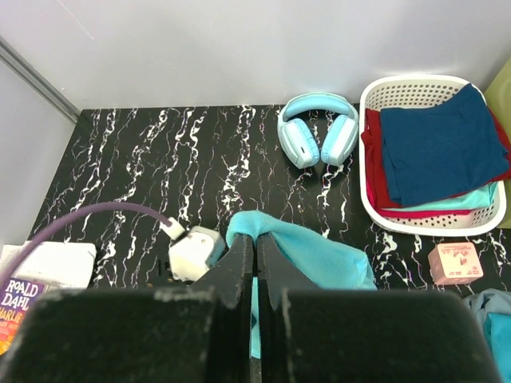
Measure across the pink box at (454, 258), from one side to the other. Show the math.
Actual size: about 6.9 cm
Edge pixels: (454, 243), (456, 283)
Apparent size = sqrt((456 - 454)^2 + (283 - 243)^2) = 40 px
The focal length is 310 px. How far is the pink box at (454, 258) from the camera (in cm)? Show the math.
Distance from the camera = focal length * actual size / apparent size = 310 * 6.9 / 40 = 53.5 cm
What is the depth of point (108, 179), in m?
0.798
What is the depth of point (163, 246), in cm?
69.4
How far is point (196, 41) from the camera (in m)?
0.652
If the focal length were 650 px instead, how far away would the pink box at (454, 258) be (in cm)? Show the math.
Distance from the camera = focal length * actual size / apparent size = 650 * 6.9 / 40 = 112.1 cm
